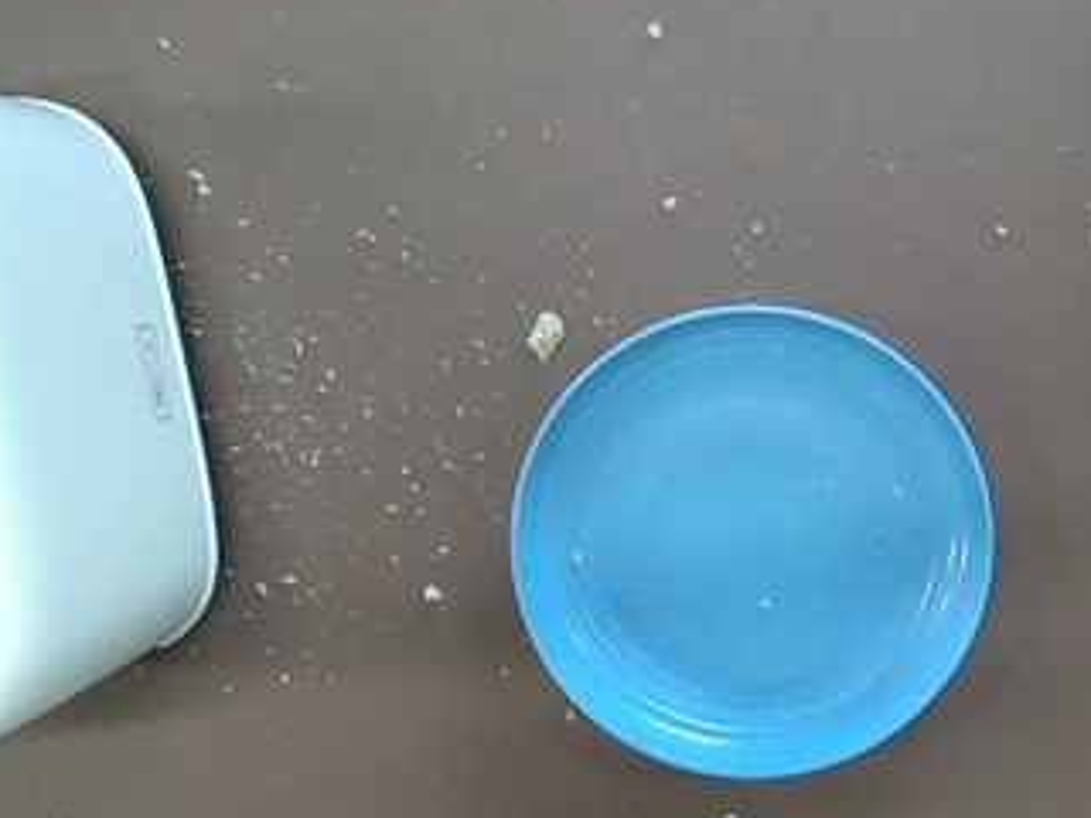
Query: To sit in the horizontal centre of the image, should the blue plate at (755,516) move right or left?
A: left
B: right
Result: A
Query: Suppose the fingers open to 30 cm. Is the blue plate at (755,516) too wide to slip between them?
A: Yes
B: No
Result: B
